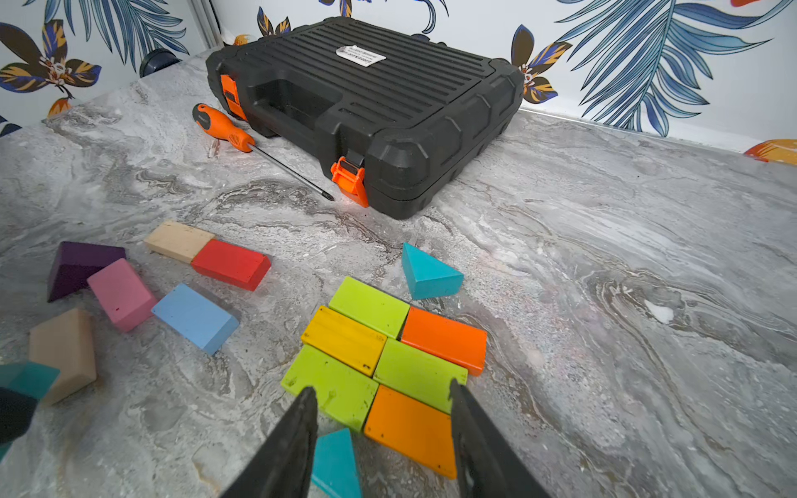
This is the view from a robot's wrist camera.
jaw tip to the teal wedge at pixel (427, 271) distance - 13.7 centimeters
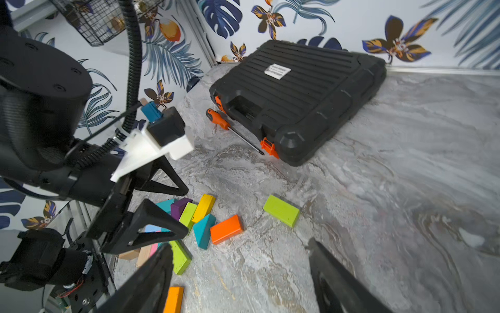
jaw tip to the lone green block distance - 23.6 centimeters
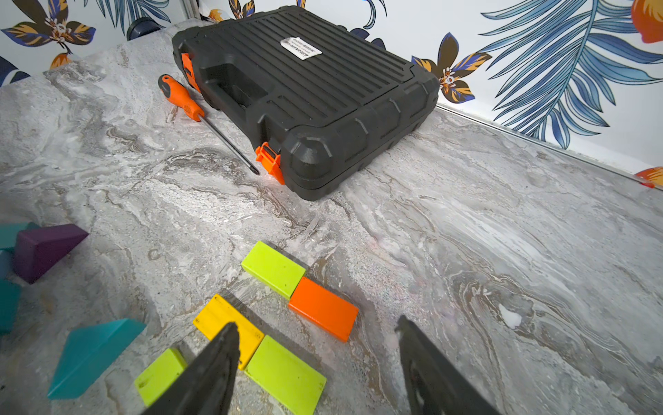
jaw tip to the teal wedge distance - 20.1 centimeters
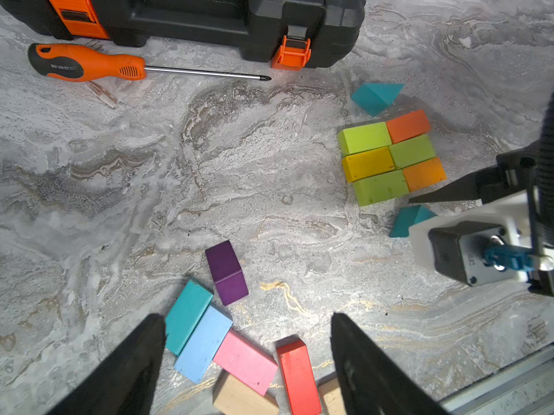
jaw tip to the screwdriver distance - 27.1 centimeters
